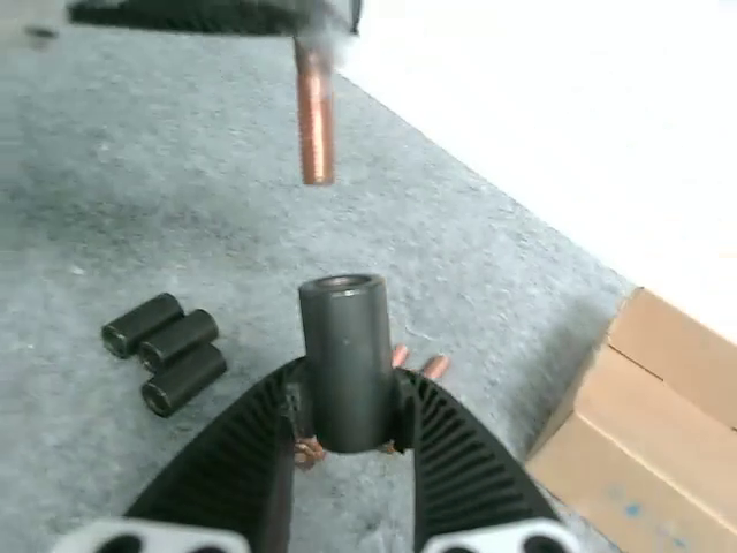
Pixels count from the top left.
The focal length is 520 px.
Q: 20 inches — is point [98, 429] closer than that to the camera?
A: yes
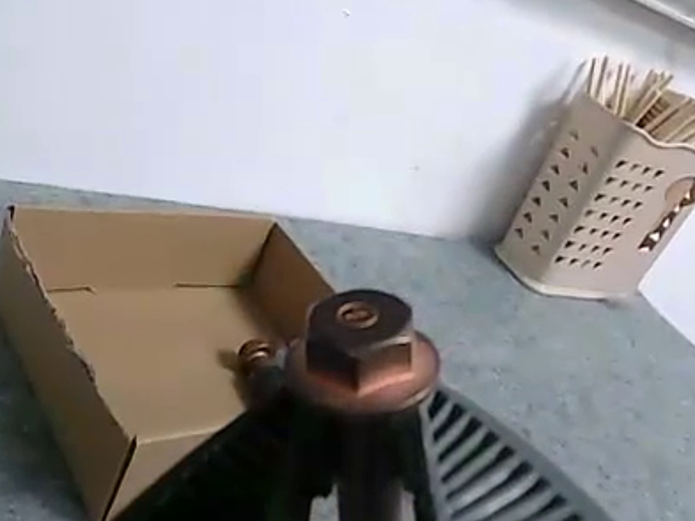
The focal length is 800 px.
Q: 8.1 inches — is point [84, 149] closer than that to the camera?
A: no
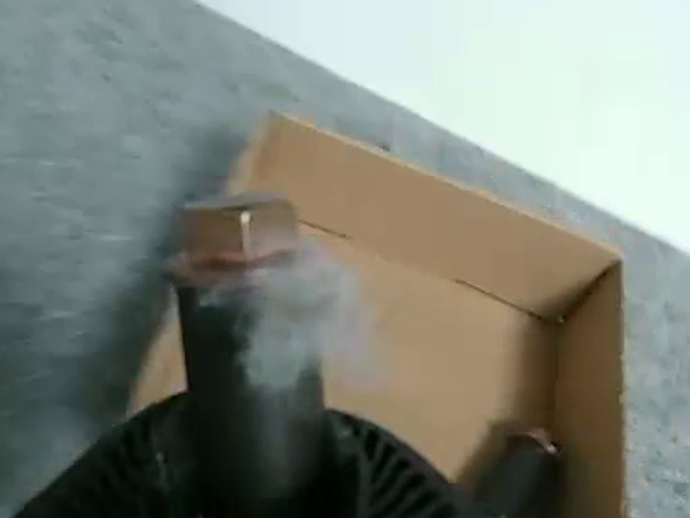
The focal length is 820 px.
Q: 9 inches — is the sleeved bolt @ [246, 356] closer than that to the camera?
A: yes
